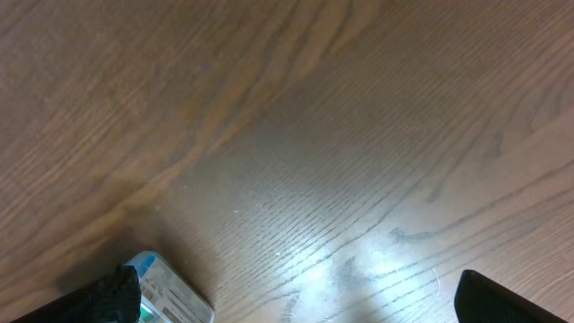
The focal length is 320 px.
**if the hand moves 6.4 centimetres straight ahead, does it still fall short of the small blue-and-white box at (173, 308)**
Yes

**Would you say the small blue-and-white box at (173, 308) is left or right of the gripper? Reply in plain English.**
I'm going with left.

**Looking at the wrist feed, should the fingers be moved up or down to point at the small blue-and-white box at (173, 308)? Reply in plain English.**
Down, toward the small blue-and-white box at (173, 308).

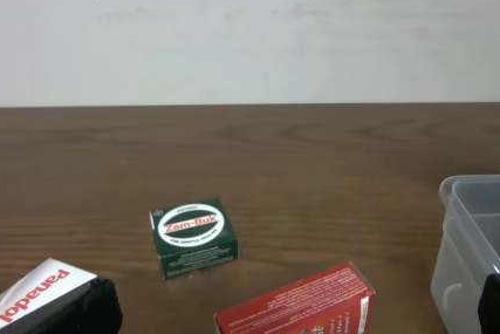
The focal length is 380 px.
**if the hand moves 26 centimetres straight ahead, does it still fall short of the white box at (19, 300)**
No

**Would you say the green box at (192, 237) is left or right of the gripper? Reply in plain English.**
I'm going with left.

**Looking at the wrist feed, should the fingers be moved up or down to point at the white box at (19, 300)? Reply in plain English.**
Down, toward the white box at (19, 300).

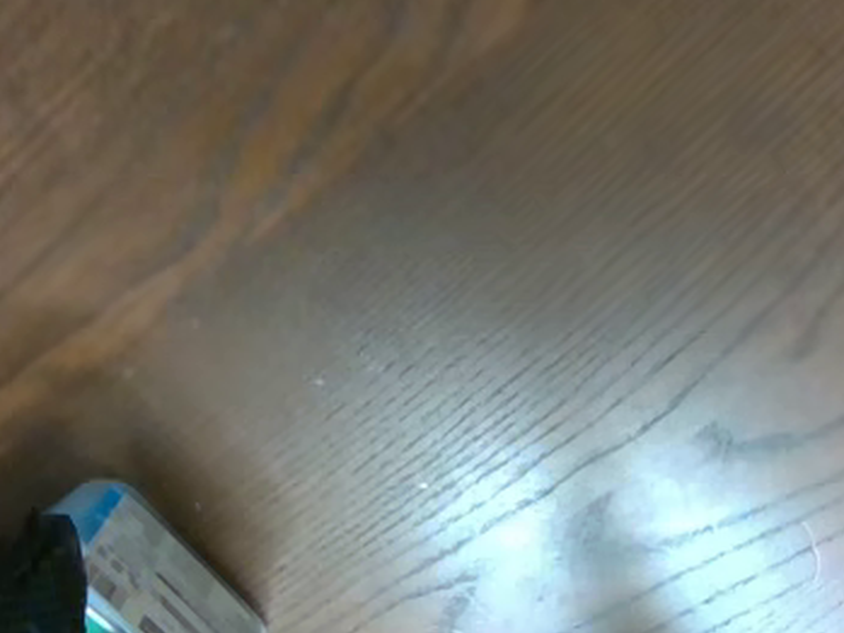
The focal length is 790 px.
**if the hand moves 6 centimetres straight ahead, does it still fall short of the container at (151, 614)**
Yes

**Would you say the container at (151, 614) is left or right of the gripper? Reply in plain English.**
I'm going with left.

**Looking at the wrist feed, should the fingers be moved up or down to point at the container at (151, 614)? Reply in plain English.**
Down, toward the container at (151, 614).

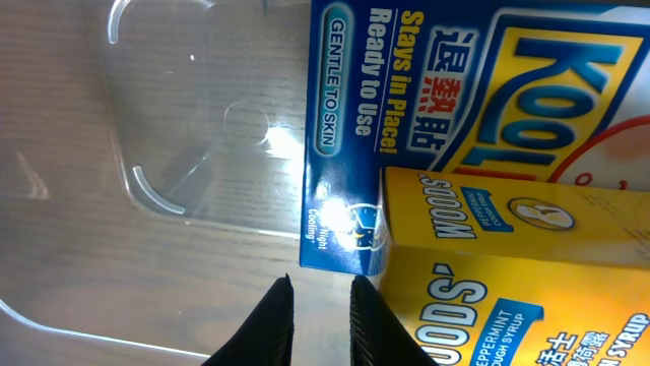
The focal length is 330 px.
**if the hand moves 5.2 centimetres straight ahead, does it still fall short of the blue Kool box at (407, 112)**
No

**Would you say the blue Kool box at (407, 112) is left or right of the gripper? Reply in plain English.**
I'm going with right.

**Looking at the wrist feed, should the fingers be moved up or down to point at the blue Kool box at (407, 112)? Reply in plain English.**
Up, toward the blue Kool box at (407, 112).

